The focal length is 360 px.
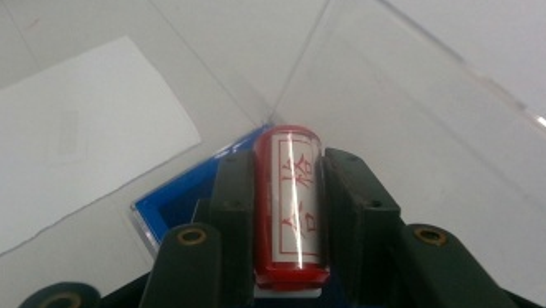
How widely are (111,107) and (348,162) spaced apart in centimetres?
17.1

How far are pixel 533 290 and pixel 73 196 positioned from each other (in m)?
0.236

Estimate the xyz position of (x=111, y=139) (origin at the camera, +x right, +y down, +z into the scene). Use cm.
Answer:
(-9.4, -0.9, 20.4)

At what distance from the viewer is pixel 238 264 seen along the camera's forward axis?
0.077 metres

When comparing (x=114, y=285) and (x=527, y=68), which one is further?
(x=527, y=68)

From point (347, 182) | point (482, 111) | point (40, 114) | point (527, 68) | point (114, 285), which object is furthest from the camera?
point (527, 68)

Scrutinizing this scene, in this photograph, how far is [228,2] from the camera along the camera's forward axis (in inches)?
10.66

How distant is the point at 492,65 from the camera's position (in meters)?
0.252

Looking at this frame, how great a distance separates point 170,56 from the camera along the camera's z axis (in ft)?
0.786

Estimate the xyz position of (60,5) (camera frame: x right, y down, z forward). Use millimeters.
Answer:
(-159, -111, 260)

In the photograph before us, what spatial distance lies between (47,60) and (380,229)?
0.248 m

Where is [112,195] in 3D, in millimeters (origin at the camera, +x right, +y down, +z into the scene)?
(-86, 22, 188)

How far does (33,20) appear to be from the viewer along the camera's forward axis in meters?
0.251

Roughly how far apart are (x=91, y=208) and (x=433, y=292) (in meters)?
0.174

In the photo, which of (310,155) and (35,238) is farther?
(35,238)

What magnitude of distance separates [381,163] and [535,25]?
0.181 meters

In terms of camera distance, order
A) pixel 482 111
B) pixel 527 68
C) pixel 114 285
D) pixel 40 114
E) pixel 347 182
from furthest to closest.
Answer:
pixel 527 68, pixel 482 111, pixel 40 114, pixel 114 285, pixel 347 182

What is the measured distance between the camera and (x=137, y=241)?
17.6 centimetres

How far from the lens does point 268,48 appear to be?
0.249m

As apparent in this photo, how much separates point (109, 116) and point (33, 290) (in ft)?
0.334

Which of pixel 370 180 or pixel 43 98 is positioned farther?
pixel 43 98

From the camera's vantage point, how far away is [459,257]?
0.065m

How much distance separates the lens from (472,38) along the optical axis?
264mm
